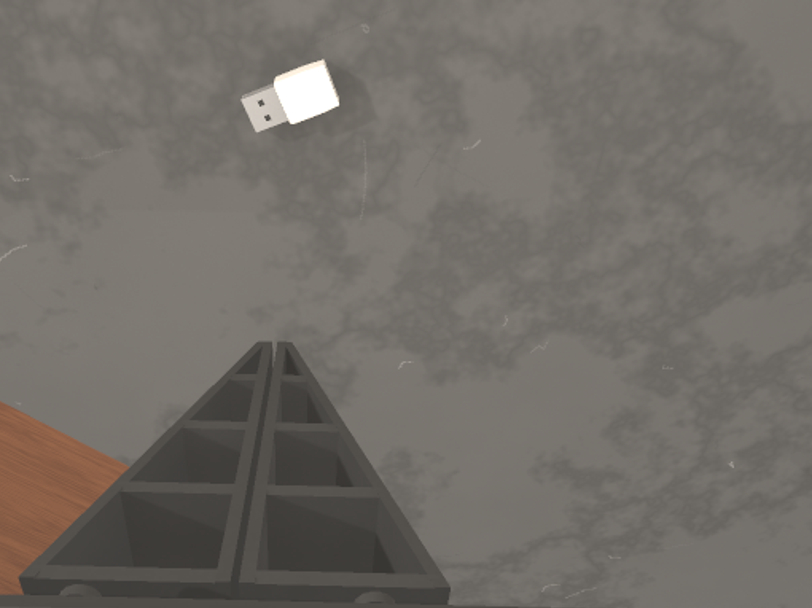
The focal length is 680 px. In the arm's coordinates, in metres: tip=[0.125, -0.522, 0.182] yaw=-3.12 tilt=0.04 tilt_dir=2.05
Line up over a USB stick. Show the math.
USB stick: pixel (292, 97)
Going straight down, the gripper lands at: (291, 167)
Gap right in the image ≈ 0.001 m
Gap up in the image ≈ 0.027 m
Image right, in the arm's axes = (cos(yaw), sin(yaw)) = (cos(-3.12), sin(-3.12)) = (-1.000, -0.022)
Image up, in the arm's axes = (-sin(yaw), cos(yaw)) = (0.022, -1.000)
Move = gap right × image right + gap up × image up = 0.001 × (-1.000, -0.022) + 0.027 × (0.022, -1.000) = (0.000, -0.027) m
Target = tip + move = (0.125, -0.522) + (0.000, -0.027) = (0.125, -0.549) m
Distance to move = √(0.000² + (-0.027)²) = 0.027 m
Lined up before the move (within 0.02 m)? 0.027 ≥ 0.02, so no
